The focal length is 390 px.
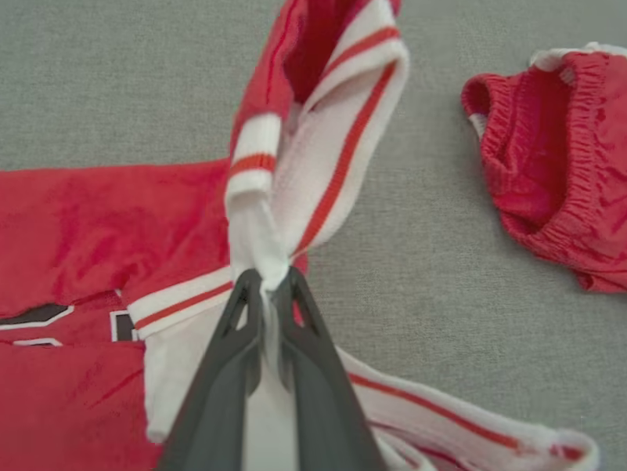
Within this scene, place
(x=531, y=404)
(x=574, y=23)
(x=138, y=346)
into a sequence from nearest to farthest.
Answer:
(x=138, y=346)
(x=531, y=404)
(x=574, y=23)

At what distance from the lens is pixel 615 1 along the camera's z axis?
37.3 cm

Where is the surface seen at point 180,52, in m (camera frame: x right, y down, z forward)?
(-0.083, -0.115, 0.235)

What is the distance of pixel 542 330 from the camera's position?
221mm

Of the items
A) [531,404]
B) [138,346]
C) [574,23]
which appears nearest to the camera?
[138,346]

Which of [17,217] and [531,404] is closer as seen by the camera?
[17,217]

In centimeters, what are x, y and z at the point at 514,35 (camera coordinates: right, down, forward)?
(14.5, -14.6, 30.8)

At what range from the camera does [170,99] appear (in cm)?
22.0

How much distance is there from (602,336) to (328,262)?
155 mm

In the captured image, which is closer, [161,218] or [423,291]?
[161,218]

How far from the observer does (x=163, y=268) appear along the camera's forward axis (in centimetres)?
17.7

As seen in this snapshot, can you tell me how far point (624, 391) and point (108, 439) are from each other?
0.26 meters

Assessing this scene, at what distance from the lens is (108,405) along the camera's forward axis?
156 mm

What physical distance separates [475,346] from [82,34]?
29.3 centimetres

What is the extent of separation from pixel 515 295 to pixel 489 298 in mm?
15

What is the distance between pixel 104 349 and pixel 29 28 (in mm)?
210

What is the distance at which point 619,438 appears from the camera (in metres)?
0.21

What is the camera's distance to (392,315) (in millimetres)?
205

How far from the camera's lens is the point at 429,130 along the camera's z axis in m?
0.25

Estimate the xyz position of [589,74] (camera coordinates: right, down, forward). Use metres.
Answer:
(0.136, -0.080, 0.213)

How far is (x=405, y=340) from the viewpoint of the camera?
202mm

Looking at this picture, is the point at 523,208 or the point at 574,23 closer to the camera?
the point at 523,208

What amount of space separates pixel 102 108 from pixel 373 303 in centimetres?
18.6
